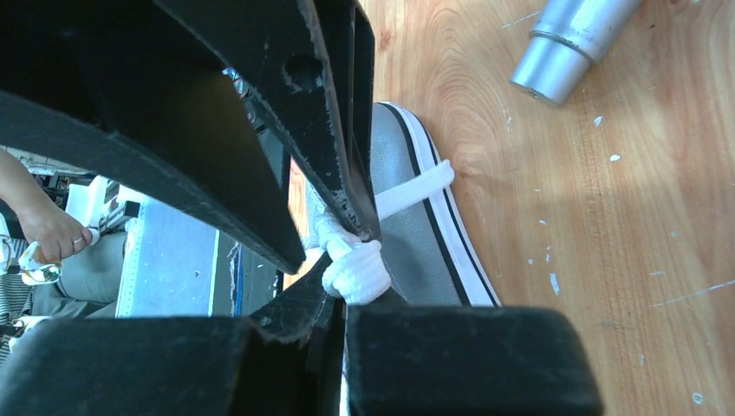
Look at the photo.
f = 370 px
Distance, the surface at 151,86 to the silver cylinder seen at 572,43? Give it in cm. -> 14.6 centimeters.
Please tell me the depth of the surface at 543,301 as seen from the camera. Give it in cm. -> 15.7 centimeters.
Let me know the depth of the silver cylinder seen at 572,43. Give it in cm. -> 14.2 centimeters.
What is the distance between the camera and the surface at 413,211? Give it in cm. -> 17.7 centimeters.
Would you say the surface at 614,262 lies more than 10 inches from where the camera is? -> No.
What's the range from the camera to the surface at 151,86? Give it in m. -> 0.084 meters.
